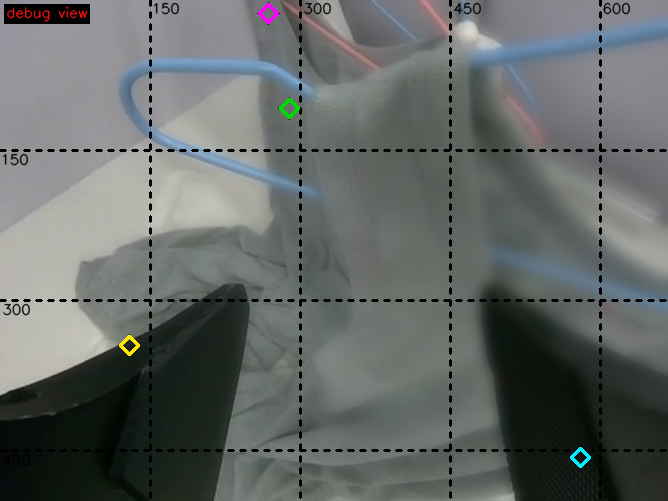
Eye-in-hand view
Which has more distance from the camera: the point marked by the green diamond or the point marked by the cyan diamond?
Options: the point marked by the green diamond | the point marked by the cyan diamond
the point marked by the green diamond
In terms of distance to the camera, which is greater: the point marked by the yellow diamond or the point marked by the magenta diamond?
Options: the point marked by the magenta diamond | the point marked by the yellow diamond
the point marked by the magenta diamond
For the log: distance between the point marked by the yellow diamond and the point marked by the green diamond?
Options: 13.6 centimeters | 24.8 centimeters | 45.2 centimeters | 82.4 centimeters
45.2 centimeters
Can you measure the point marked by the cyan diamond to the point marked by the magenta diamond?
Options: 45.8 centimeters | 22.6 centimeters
45.8 centimeters
